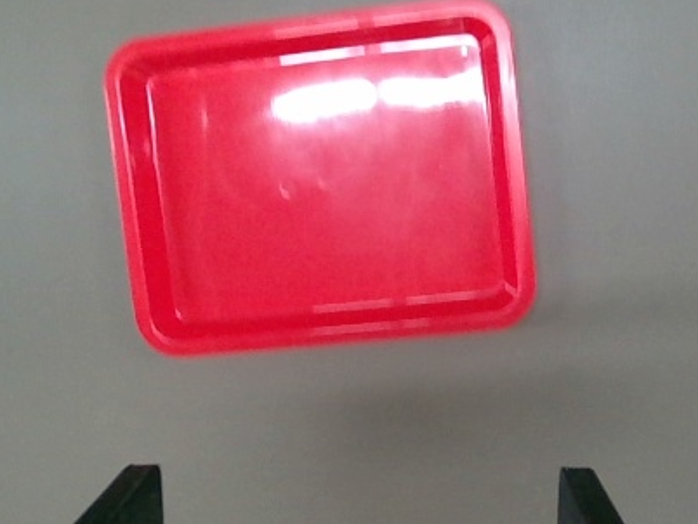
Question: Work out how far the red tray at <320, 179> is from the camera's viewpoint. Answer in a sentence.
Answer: Seen from the camera, the red tray at <320, 179> lies at a depth of 56.9 cm.

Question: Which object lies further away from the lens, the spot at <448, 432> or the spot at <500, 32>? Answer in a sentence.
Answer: From the camera's viewpoint, the farther of the spot at <448, 432> and the spot at <500, 32> is the spot at <448, 432>.

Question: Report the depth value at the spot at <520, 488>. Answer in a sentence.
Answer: The range from the camera to the spot at <520, 488> is 57.8 cm.

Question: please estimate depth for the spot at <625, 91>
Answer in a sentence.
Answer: Along the camera's viewing axis, the spot at <625, 91> is 52.1 cm out.

